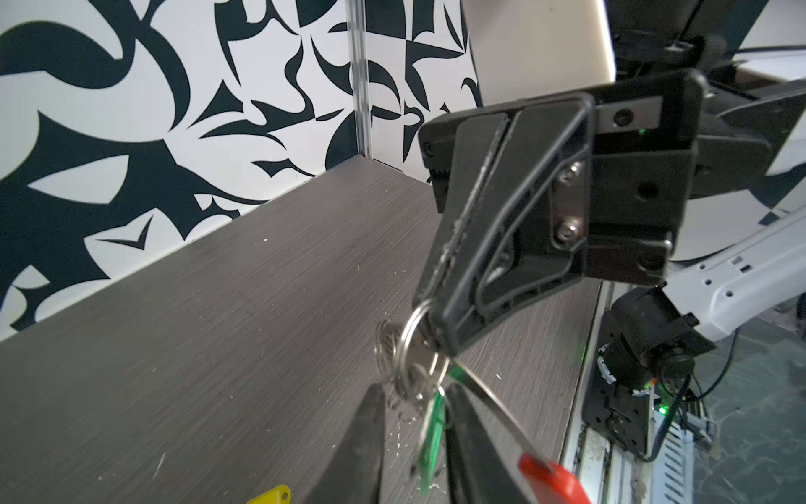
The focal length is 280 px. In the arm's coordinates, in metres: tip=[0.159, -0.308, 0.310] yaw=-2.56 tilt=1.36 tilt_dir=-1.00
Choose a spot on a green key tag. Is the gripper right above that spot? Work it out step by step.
Green key tag: pixel (435, 412)
Where the gripper would land: (411, 403)
Offset right in the image ≈ 0.006 m
Offset up in the image ≈ -0.007 m
Image right, in the arm's axes = (cos(yaw), sin(yaw)) = (cos(-2.56), sin(-2.56)) = (-0.836, -0.549)
Image up, in the arm's axes = (-sin(yaw), cos(yaw)) = (0.549, -0.836)
Move = offset right · image right + offset up · image up = 0.006 · (-0.836, -0.549) + (-0.007) · (0.549, -0.836) = (-0.009, 0.003) m
Target = tip + move = (0.159, -0.308) + (-0.009, 0.003) = (0.150, -0.305) m
Distance to move = √((-0.009)² + 0.003²) = 0.009 m
Lined up (within 0.02 m)? 0.009 < 0.02, so yes
